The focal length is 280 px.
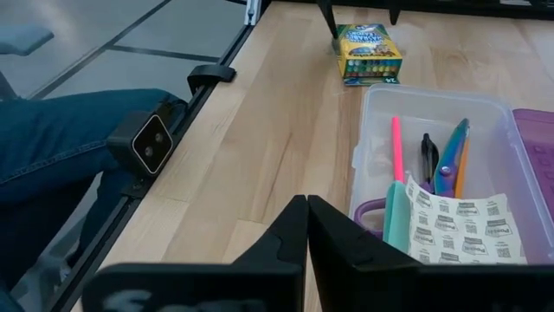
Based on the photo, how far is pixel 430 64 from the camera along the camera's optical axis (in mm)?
383

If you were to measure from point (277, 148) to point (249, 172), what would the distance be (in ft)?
0.133

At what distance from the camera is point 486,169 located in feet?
0.854

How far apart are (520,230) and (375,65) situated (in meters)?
0.229

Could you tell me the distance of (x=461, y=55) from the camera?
0.397 m

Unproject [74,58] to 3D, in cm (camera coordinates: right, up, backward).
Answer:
(-147.1, 71.5, -201.0)

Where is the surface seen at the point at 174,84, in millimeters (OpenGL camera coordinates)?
(-655, 459, -1764)

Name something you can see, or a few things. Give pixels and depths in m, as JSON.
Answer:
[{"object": "pink pen", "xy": [397, 150], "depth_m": 0.276}, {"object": "orange pencil", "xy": [463, 165], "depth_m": 0.257}, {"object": "dark pencil", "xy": [428, 156], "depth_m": 0.264}, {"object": "pale patterned pack", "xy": [459, 229], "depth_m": 0.185}]

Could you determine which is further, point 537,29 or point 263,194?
point 537,29

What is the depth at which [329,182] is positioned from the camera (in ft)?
0.859

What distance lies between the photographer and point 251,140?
299mm

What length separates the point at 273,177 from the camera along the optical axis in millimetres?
267

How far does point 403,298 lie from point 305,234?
0.035 meters

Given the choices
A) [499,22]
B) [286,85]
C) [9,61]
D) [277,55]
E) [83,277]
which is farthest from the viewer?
[9,61]

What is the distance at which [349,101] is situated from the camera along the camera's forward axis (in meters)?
0.336

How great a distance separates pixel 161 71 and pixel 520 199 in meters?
2.009

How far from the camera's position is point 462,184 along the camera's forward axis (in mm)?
246

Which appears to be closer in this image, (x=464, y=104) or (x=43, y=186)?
(x=464, y=104)
